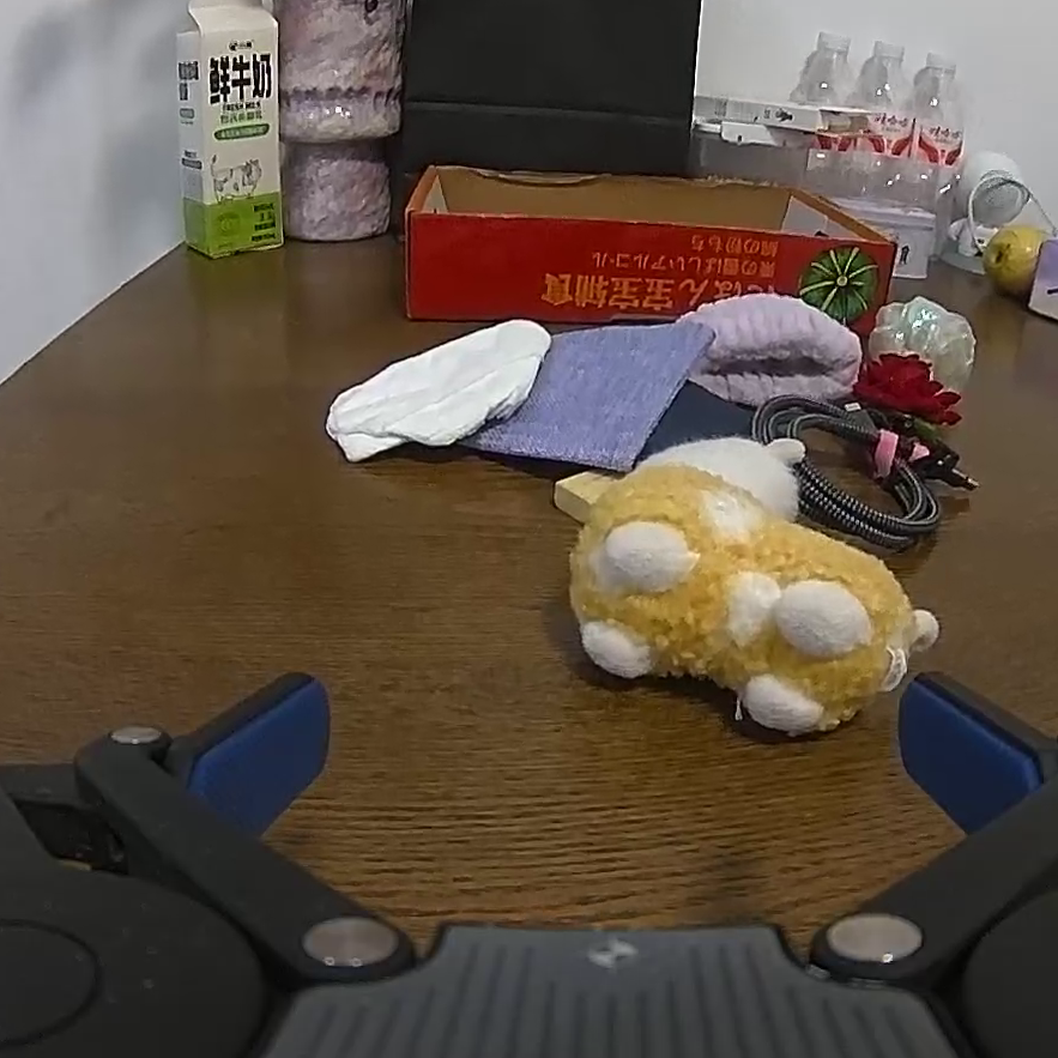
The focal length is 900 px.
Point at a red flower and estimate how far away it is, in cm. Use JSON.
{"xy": [895, 384], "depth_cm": 44.4}
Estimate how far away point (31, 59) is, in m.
0.74
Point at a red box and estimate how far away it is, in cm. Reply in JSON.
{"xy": [549, 248], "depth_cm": 55.4}
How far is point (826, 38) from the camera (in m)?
0.82
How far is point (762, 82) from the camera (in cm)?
85.7
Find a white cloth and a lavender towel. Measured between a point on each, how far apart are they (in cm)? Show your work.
White cloth: pixel (429, 400), depth ≈ 39.7 cm
Lavender towel: pixel (609, 384), depth ≈ 39.7 cm
Offset in the image plane ≈ 8.1 cm
Depth offset = 39.7 − 39.7 = 0.0 cm
Distance = √(offset in the image plane² + depth offset²) = √(8.1² + 0.0²) = 8.1 cm
